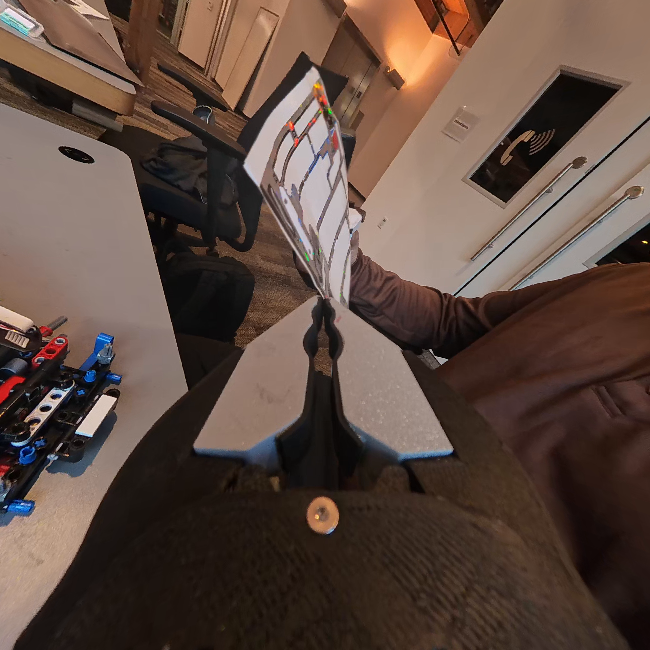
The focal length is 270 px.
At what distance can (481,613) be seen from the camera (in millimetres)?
40

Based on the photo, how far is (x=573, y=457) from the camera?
0.230 metres

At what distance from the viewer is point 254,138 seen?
1.011 m

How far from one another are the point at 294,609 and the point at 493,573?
0.031 metres

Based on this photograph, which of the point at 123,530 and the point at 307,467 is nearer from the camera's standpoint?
the point at 123,530

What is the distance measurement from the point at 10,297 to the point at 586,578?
1.497ft

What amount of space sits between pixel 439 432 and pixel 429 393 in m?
0.013

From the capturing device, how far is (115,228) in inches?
12.06

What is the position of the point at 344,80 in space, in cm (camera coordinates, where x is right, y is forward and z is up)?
(5.7, 79.0, 70.8)

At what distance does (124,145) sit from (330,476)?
1.198 meters

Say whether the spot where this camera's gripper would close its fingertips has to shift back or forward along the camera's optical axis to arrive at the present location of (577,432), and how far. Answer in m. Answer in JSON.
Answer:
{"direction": "forward", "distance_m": 0.088}

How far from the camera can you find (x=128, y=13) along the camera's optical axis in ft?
8.177

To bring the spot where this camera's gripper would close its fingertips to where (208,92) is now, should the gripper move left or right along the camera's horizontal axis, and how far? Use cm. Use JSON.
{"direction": "left", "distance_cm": 44.3}

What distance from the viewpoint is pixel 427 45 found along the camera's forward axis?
487.0 cm

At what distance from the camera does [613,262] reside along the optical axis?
1.609 meters

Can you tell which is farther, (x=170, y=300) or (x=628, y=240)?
(x=628, y=240)

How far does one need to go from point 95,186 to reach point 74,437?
1.097 ft

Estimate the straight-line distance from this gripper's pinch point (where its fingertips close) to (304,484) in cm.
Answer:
21.5

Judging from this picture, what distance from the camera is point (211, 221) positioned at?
2.927 feet

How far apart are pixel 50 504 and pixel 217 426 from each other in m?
0.150

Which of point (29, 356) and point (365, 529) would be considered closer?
point (365, 529)

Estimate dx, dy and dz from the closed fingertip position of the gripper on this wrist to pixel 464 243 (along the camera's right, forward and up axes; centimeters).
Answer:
(113.7, 206.3, 64.4)

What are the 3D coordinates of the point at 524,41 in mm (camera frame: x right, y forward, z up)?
(1465, 1998, 2078)

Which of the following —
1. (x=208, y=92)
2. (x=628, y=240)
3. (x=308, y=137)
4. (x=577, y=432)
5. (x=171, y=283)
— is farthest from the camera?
(x=628, y=240)

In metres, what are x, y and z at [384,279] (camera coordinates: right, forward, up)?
(0.099, 0.455, 0.076)

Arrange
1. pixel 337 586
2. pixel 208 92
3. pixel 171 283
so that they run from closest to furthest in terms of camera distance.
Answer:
pixel 337 586 < pixel 171 283 < pixel 208 92

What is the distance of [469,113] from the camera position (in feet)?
7.413
